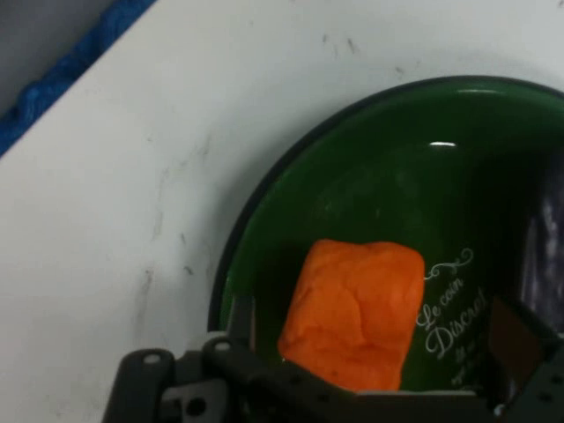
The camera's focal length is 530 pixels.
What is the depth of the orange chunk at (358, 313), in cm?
20.4
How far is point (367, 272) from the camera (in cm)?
20.6
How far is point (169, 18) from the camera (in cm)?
24.1
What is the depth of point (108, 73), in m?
0.238
